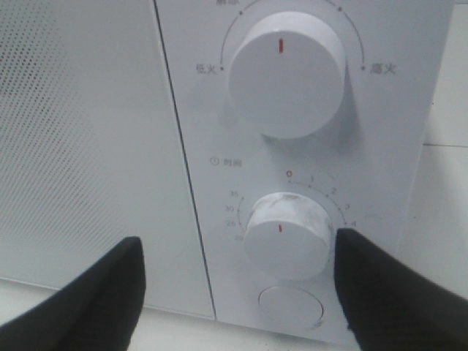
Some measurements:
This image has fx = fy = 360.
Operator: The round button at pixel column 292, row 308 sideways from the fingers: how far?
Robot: right by 2.7 centimeters
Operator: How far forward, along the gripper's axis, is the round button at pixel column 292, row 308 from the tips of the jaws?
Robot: ~6.1 centimeters
